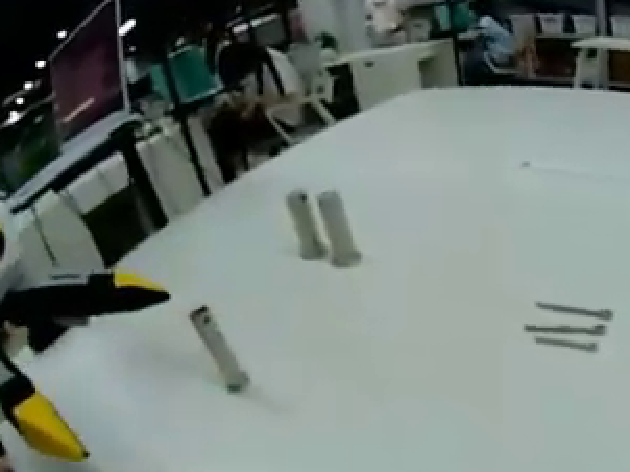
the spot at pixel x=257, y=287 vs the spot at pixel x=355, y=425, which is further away The farther one is the spot at pixel x=257, y=287.
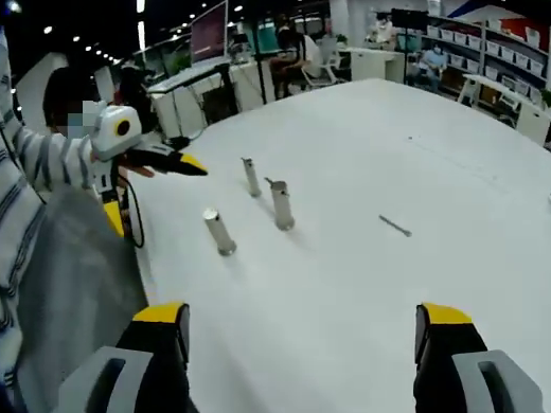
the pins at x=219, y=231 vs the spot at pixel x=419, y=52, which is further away The farther one is the spot at pixel x=419, y=52.
